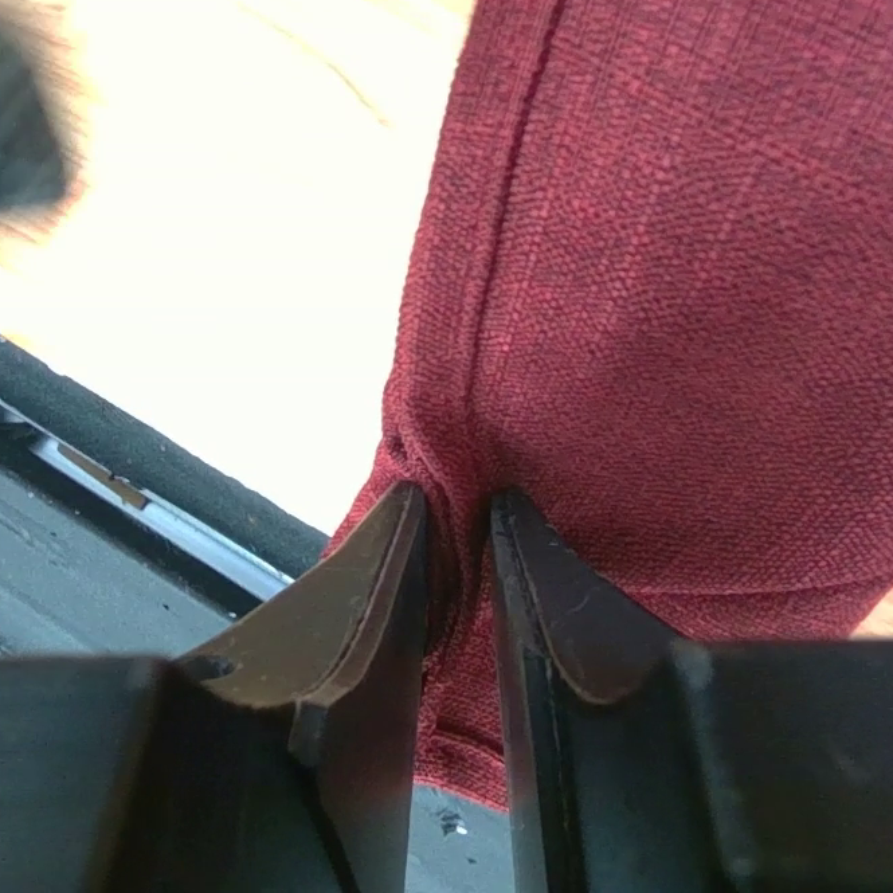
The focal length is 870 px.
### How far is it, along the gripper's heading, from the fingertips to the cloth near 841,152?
12 millimeters

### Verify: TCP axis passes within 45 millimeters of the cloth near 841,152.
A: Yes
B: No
B

